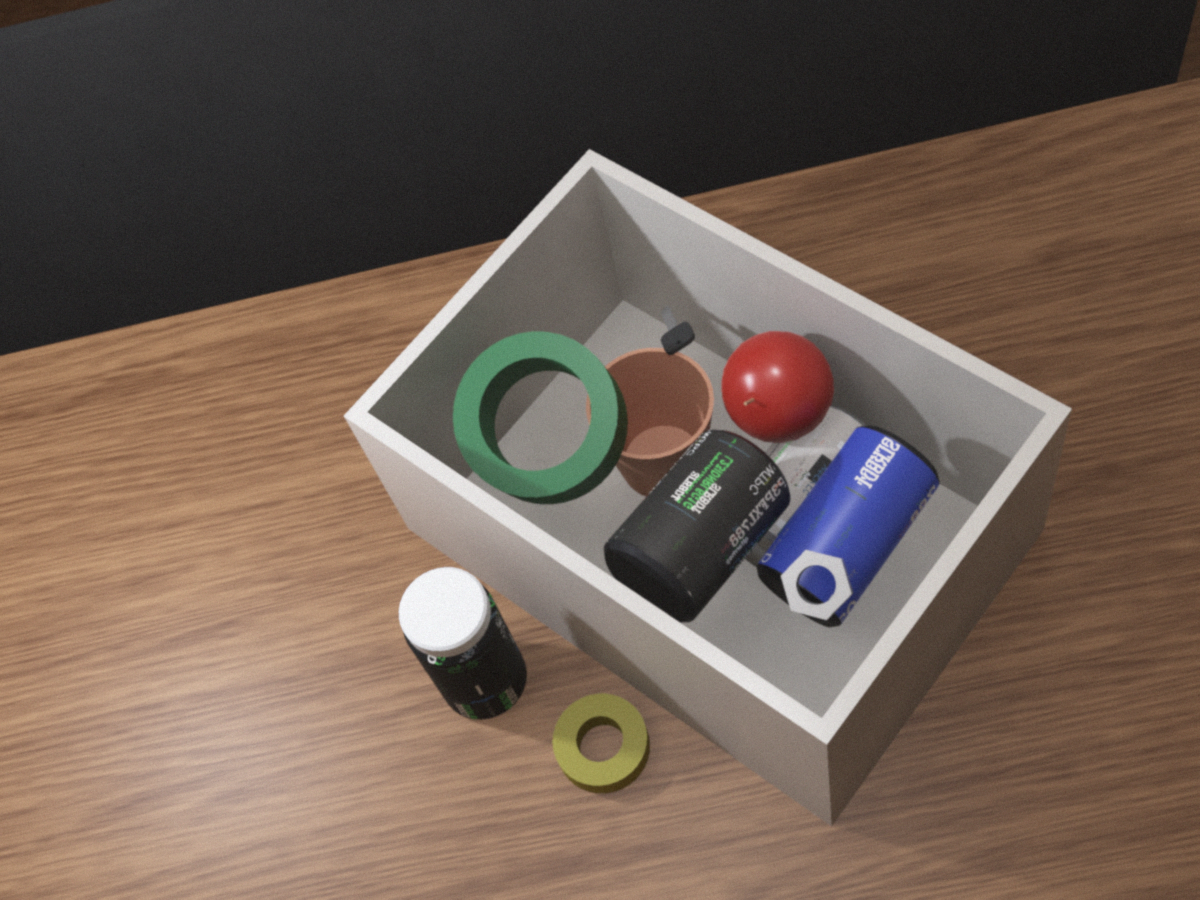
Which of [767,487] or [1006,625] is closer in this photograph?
[767,487]

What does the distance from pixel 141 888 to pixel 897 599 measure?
555 millimetres

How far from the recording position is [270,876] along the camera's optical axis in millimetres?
1066

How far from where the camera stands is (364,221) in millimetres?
1554

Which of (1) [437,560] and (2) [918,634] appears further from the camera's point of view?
(1) [437,560]

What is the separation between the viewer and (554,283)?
3.755ft

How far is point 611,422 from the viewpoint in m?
1.03

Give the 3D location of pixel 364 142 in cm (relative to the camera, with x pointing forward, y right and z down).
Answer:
(145.8, -21.8, -28.4)

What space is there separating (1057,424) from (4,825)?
2.518 feet

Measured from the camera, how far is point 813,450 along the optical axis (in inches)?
42.31

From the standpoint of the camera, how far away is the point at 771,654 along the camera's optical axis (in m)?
1.09

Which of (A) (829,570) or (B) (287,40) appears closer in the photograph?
(A) (829,570)

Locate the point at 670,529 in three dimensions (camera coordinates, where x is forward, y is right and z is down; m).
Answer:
(0.974, 0.044, 0.049)

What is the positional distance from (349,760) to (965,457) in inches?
18.65

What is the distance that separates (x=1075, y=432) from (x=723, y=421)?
255mm

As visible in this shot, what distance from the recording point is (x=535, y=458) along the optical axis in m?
1.19

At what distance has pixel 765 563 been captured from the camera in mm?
1011

